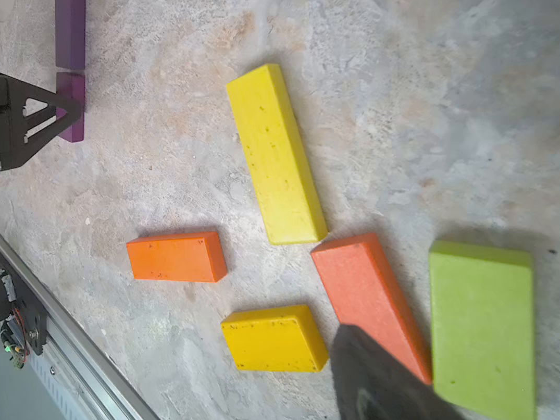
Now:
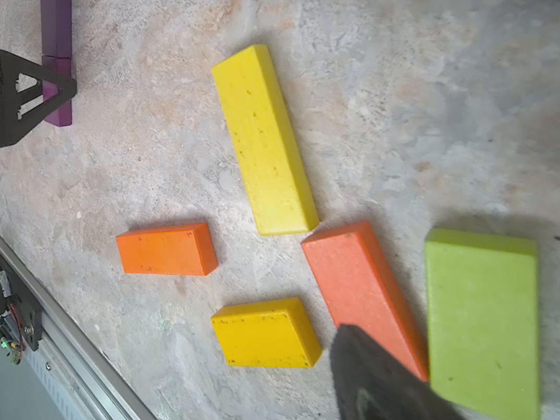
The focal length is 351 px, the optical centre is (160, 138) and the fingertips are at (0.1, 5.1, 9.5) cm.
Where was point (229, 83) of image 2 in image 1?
[243, 99]
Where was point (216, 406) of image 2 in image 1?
[223, 409]
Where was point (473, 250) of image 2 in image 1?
[473, 261]
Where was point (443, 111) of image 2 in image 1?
[446, 131]
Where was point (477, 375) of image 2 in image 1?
[478, 378]
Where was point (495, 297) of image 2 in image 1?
[494, 305]
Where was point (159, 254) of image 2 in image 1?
[169, 261]
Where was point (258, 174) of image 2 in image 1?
[270, 186]
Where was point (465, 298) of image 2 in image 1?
[466, 306]
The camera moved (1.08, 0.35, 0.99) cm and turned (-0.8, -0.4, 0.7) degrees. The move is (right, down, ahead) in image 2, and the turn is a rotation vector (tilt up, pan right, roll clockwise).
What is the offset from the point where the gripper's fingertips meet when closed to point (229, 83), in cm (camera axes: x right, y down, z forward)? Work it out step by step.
Match in image 1: (243, 99)
Lens distortion: small
Without the rotation = (243, 99) rotated by (0.8, 0.4, -0.7) degrees = (245, 93)
Disparity in x = 245 - 229 = 16 px
Pixels from centre = 245 - 160 = 85 px
Depth = (focal length × move right - pixels from centre × move ahead) / disparity = (351 × 1.08 - 85 × 0.99) / 16 = (379.08 - 84.15) / 16 = 294.93 / 16 = 18.4 cm
Right of the camera ≈ 3.6 cm
Down from the camera ≈ -2.7 cm
From the fingertips = (right, down, depth) - fingertips = (3.6, -2.7, 18.4) - (0.1, 5.1, 9.5) = (3.5, -7.8, 8.9) cm
Between the fingers? no
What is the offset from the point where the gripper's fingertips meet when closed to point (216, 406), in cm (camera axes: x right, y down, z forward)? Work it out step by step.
Match in image 1: (223, 409)
Lens distortion: small
Without the rotation = (223, 409) rotated by (0.8, 0.4, -0.7) degrees = (228, 401)
Disparity in x = 228 - 216 = 12 px
Pixels from centre = 228 - 160 = 68 px
Depth = (focal length × move right - pixels from centre × move ahead) / disparity = (351 × 1.08 - 68 × 0.99) / 12 = (379.08 - 67.32) / 12 = 311.76 / 12 = 26.0 cm
Right of the camera ≈ 4.2 cm
Down from the camera ≈ 18.5 cm
From the fingertips = (right, down, depth) - fingertips = (4.2, 18.5, 26.0) - (0.1, 5.1, 9.5) = (4.1, 13.4, 16.5) cm
Between the fingers? no
